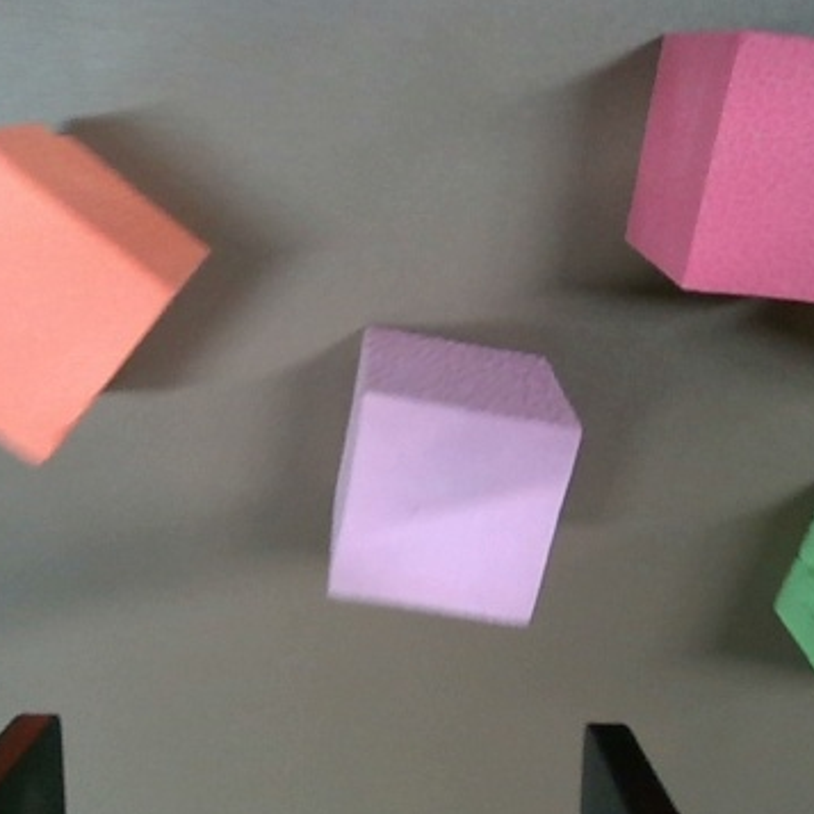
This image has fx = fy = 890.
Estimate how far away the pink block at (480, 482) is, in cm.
23.9
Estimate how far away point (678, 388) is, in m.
0.292
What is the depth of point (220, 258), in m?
0.275
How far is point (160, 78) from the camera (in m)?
0.254
